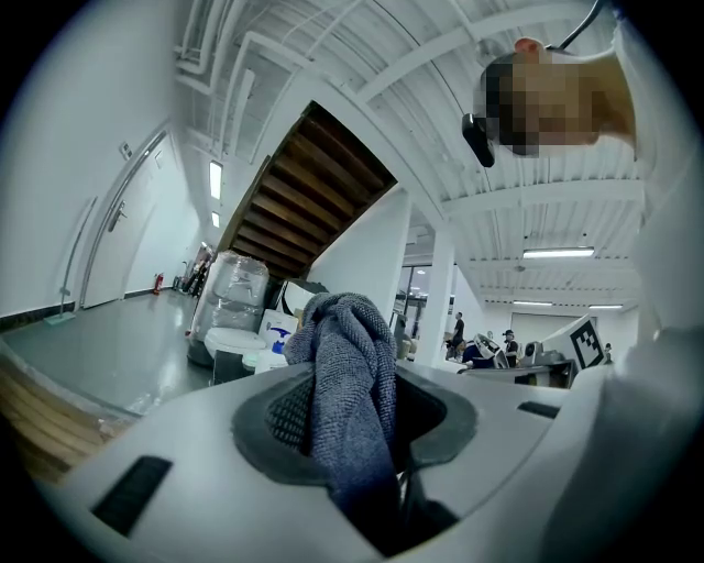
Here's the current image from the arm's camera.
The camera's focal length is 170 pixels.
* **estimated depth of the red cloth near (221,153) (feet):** no red cloth in this image
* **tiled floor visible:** no
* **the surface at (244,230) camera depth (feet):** 6.5
